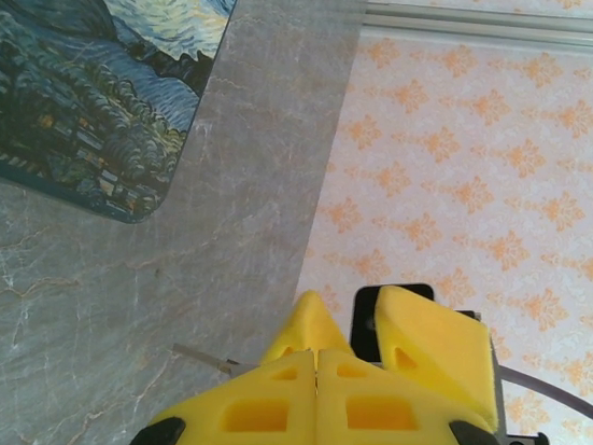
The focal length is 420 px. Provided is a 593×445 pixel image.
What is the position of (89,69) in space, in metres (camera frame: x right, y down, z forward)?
(-0.050, -0.037, 0.103)

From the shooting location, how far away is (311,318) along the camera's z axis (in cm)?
12.3

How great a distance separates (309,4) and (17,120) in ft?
1.308

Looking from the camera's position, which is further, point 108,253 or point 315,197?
point 315,197

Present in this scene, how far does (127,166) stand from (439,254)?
57.0 centimetres

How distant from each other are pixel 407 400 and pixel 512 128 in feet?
2.162

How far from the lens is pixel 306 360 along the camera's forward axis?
0.086 m

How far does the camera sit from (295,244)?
56.1 centimetres

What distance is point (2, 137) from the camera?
8.7cm

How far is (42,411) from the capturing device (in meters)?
0.213

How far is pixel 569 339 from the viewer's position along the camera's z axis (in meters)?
0.564

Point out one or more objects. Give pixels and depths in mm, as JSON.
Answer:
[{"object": "thin grey key", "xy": [201, 359], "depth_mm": 369}]

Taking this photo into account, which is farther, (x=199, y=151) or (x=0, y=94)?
(x=199, y=151)

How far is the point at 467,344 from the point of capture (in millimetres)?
111

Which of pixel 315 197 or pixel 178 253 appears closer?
pixel 178 253

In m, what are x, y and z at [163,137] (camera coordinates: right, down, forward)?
(-0.042, -0.027, 0.135)

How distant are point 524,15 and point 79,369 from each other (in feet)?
2.346

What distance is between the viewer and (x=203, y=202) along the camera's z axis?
0.315 meters
